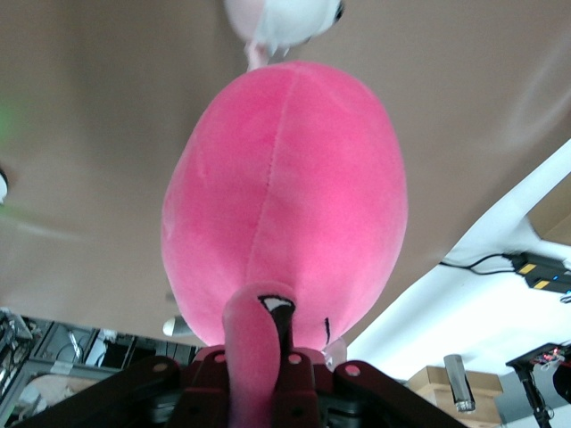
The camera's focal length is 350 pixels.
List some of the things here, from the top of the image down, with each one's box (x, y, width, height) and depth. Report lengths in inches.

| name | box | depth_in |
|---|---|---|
| metal cylinder | [444, 354, 32, 59] | 43.9 |
| cardboard box | [409, 366, 94, 62] | 48.6 |

